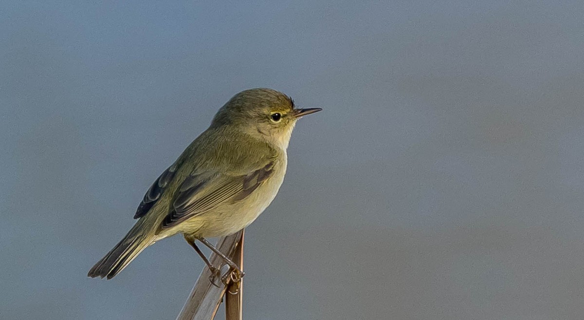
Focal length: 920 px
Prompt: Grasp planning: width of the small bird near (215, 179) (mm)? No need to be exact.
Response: 38 mm, roughly.

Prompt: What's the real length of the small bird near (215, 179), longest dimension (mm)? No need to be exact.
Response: That's around 99 mm.

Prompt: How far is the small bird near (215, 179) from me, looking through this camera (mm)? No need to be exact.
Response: The depth is 350 mm.

